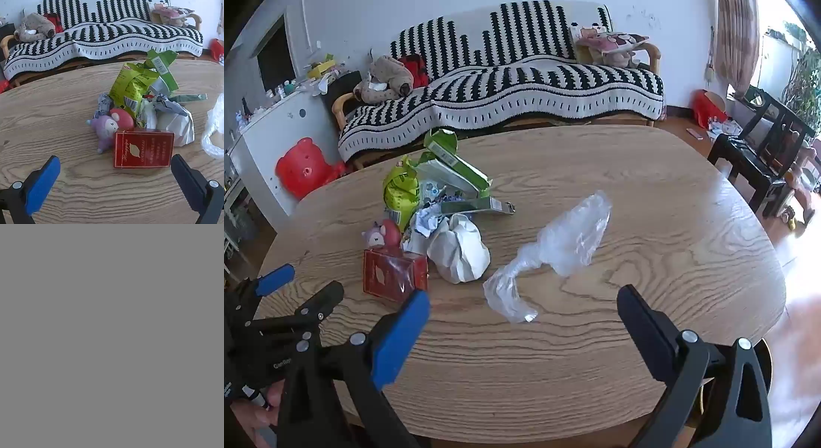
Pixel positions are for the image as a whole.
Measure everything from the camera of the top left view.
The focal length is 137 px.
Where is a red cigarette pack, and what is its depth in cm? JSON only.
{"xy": [143, 149], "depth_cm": 19.1}
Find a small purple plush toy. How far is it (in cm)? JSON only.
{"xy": [105, 129], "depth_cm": 22.0}
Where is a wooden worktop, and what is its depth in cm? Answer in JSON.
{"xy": [91, 206], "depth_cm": 16.7}
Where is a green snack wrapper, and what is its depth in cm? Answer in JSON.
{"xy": [131, 85], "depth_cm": 21.1}
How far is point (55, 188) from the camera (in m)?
0.186
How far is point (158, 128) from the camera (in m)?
0.222
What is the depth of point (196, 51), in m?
0.901
